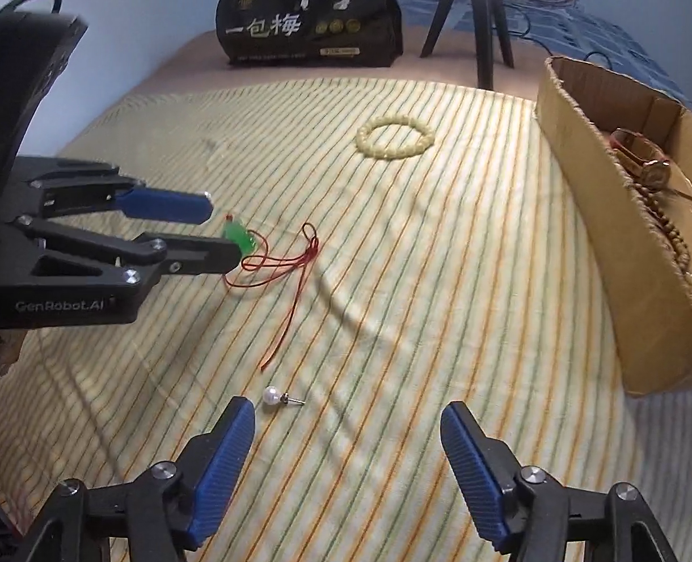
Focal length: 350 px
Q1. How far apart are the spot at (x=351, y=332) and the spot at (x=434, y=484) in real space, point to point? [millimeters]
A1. 77 mm

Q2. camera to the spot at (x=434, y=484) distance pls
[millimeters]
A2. 118 mm

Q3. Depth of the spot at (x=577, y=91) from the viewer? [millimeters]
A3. 221 mm

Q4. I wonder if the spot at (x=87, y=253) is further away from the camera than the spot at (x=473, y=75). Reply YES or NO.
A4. NO

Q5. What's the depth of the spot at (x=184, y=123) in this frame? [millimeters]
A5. 317 mm

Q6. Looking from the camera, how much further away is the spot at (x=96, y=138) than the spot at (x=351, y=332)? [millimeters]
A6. 191 mm

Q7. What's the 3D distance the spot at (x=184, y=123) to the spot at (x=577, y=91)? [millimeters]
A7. 381 mm

